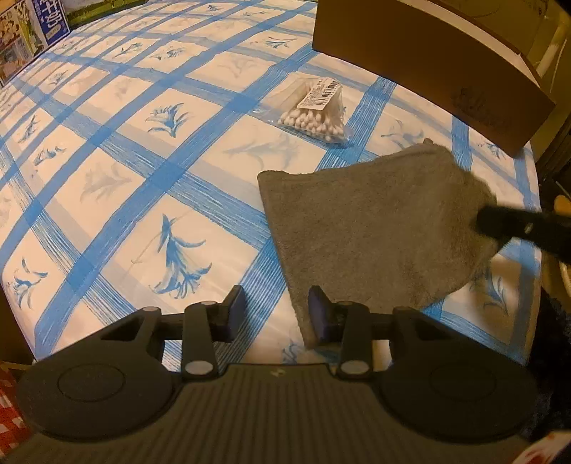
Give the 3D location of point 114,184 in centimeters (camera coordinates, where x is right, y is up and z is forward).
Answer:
(-14.6, 3.8, 20.4)

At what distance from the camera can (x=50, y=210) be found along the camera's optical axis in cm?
18.8

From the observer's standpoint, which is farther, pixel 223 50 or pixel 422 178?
pixel 223 50

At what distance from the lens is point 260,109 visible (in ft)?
0.824

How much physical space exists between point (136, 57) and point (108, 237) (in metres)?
0.319

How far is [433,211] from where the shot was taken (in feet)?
0.626

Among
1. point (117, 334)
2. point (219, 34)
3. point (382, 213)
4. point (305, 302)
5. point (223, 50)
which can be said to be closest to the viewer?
point (117, 334)

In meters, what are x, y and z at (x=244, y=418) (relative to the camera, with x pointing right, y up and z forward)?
(-0.007, -0.040, 0.045)

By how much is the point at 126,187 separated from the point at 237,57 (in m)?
0.230

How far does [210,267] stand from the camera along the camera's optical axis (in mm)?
176

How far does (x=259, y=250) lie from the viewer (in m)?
0.184

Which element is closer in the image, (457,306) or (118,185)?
(457,306)

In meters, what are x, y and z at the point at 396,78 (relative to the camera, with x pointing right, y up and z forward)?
(0.159, 0.200, 0.294)

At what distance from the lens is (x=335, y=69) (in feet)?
0.984

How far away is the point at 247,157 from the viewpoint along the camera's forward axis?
0.726ft

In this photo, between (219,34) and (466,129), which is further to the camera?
(219,34)

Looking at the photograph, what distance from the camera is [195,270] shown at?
0.175m

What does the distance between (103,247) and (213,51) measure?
0.982ft

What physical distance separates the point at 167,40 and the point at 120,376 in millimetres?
477

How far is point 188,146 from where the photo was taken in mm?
225

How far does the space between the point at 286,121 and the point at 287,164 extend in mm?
47

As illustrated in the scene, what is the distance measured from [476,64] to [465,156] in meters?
0.120

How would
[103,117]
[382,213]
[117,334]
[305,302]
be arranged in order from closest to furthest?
[117,334], [305,302], [382,213], [103,117]
